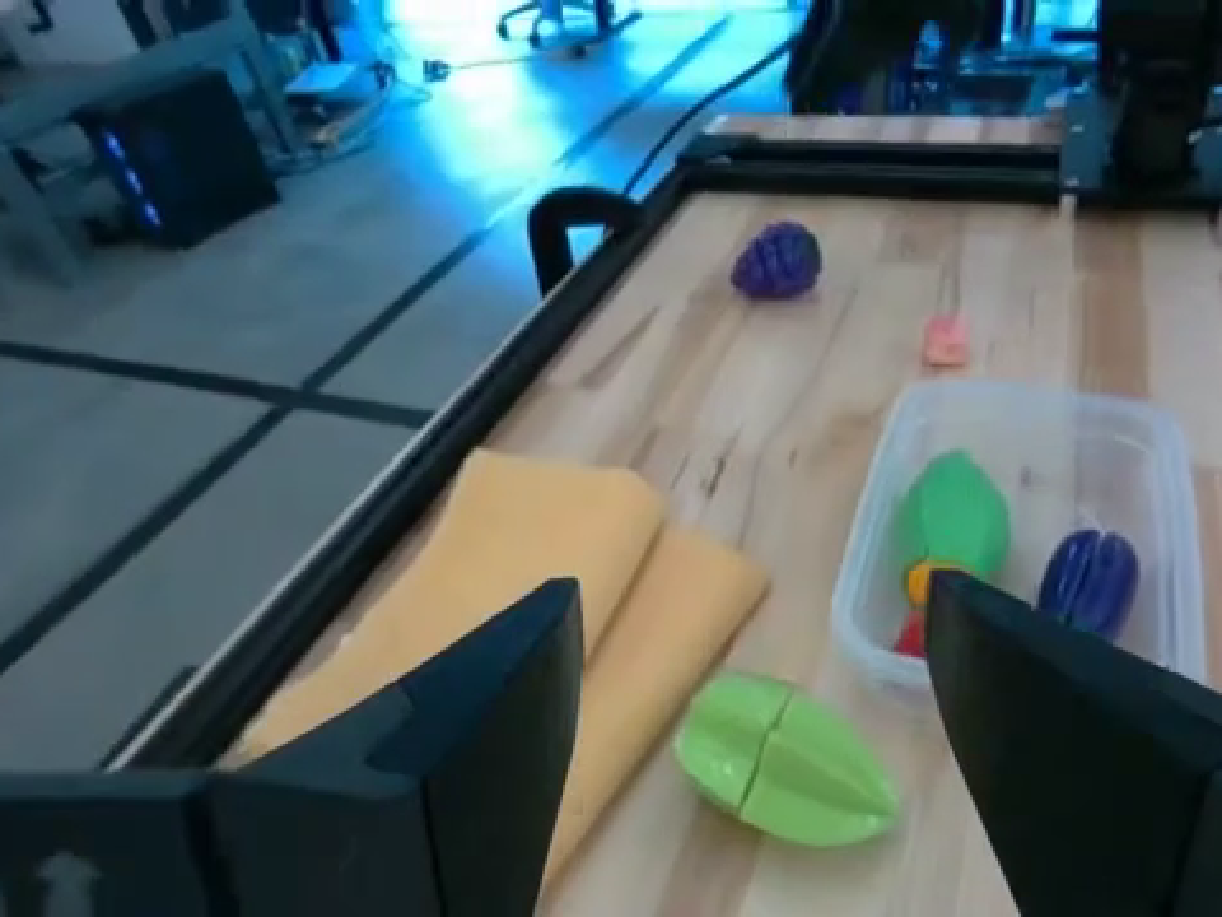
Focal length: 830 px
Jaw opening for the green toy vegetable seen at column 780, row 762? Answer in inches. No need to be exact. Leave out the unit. 2
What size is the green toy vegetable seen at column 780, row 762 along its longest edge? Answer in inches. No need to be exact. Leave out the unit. 3
